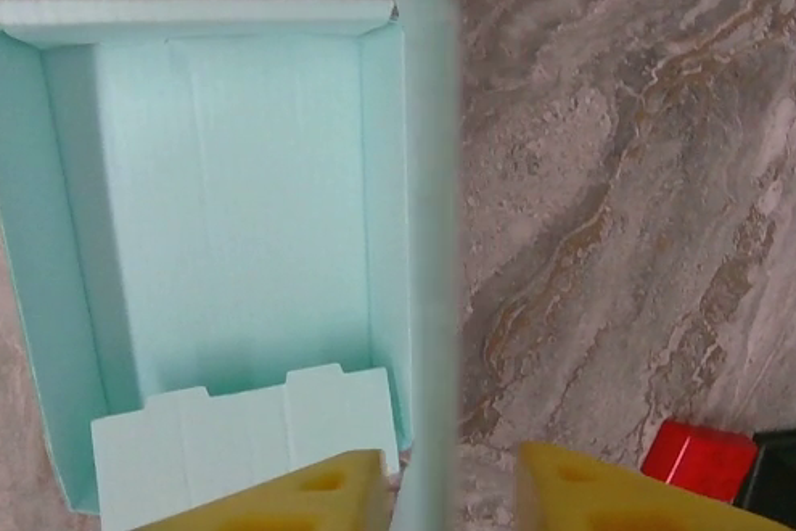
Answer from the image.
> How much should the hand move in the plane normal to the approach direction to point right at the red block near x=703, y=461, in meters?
0.134 right / 0.169 down
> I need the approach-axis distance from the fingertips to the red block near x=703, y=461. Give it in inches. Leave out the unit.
6.6
